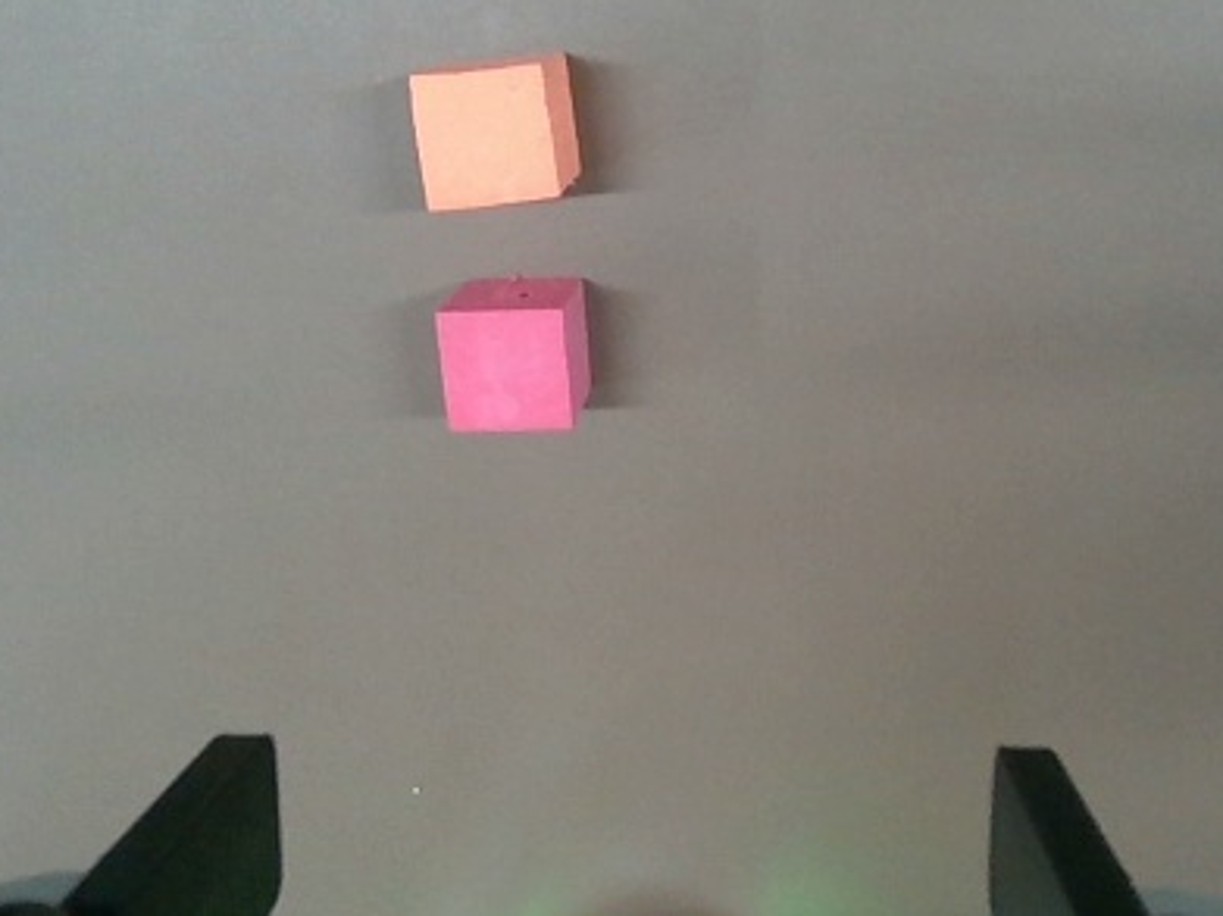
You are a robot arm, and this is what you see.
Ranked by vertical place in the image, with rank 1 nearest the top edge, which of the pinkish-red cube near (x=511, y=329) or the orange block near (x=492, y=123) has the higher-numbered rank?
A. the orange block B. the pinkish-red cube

B

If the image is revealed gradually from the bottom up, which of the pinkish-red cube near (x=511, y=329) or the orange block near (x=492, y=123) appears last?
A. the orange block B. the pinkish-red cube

A

